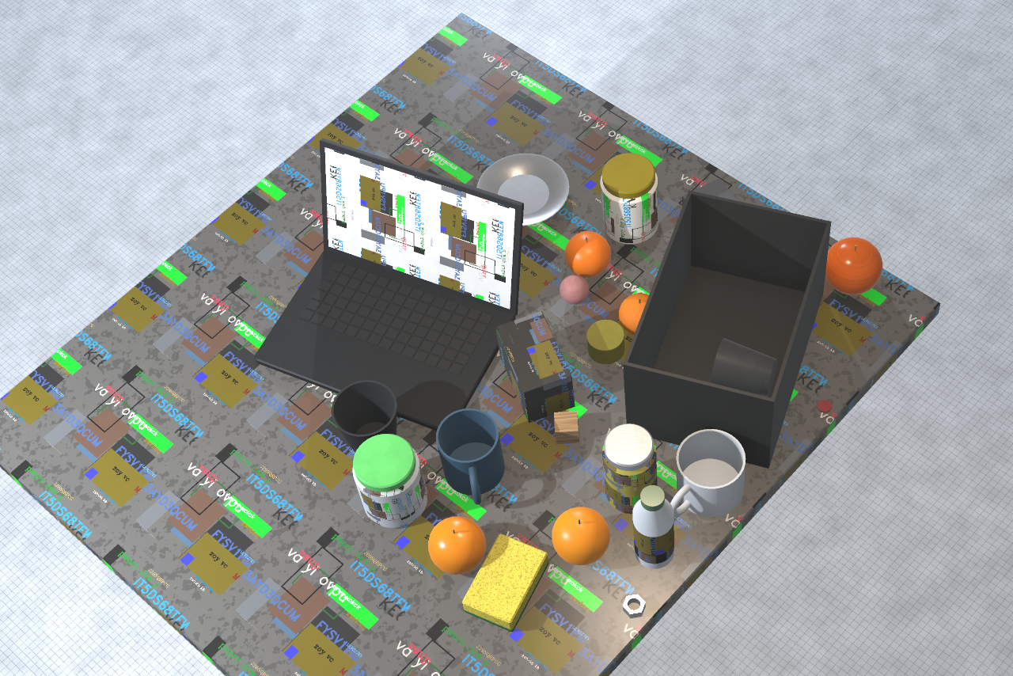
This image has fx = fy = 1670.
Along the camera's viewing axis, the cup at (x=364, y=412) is 2.32 m out.
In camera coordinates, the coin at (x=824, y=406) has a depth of 2.29 m.
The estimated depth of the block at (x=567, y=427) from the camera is 2.27 m.
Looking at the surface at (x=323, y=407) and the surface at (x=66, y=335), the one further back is the surface at (x=66, y=335).
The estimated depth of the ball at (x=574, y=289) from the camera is 2.39 m.
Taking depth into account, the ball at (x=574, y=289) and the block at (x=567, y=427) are 0.23 m apart.
